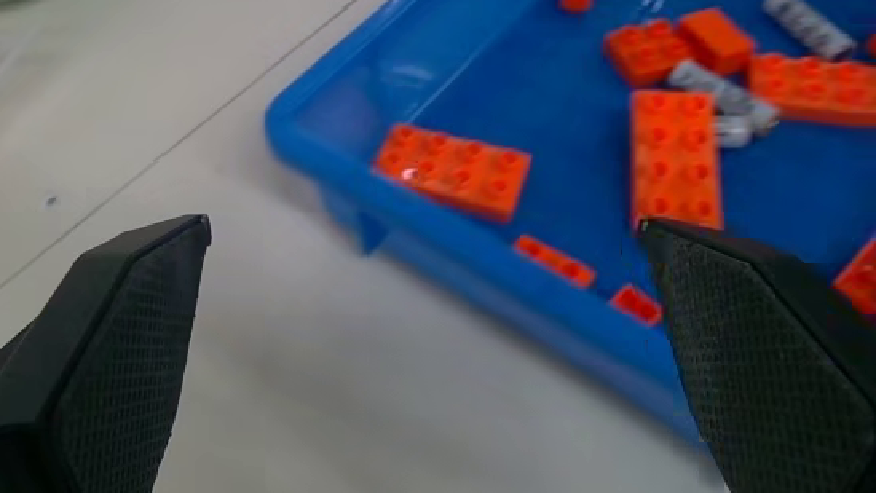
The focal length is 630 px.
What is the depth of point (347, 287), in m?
0.245
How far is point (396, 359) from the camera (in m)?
0.227
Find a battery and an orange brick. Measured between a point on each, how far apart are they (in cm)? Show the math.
Battery: at (804, 23), depth ≈ 28.9 cm
Orange brick: at (720, 43), depth ≈ 28.2 cm
Offset in the image plane ≈ 4.6 cm
Depth offset = 28.9 - 28.2 = 0.7 cm
Total distance = √(offset in the image plane² + depth offset²) = √(4.6² + 0.7²) = 4.7 cm
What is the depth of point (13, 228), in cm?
28.6
